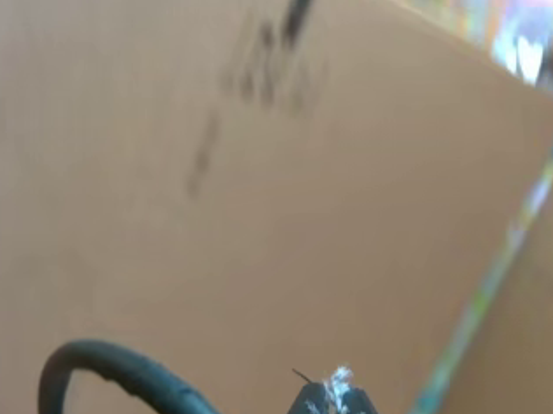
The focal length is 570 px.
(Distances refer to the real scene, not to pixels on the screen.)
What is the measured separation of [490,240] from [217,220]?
1.830 feet

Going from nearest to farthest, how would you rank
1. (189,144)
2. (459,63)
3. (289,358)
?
(189,144) → (459,63) → (289,358)

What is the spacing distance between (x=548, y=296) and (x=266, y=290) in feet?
1.84

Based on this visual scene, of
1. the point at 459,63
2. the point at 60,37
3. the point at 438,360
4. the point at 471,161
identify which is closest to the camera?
the point at 60,37

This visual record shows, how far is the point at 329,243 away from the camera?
70.1cm

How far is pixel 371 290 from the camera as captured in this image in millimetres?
801

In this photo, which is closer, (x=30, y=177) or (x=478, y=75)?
(x=30, y=177)

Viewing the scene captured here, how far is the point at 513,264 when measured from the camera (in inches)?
39.43

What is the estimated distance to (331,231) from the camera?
693mm

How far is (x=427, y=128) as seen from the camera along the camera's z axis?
711 mm

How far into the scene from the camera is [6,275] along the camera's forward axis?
1.581ft

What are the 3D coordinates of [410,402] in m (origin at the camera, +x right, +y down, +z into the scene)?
(0.253, 0.368, 1.042)

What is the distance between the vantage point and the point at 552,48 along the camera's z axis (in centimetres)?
96.9

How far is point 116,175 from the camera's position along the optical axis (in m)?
0.50

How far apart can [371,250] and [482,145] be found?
229 millimetres

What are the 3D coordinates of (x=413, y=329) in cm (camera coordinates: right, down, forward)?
(22.9, 20.3, 92.2)

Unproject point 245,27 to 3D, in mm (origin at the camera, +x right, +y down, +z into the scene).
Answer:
(-25, -158, 505)

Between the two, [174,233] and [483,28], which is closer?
[174,233]

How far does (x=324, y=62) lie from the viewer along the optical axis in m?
0.57

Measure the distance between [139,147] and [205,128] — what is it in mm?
64

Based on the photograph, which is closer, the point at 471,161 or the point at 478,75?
the point at 478,75

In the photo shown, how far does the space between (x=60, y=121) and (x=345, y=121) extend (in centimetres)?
29.7

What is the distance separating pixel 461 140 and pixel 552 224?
321 mm
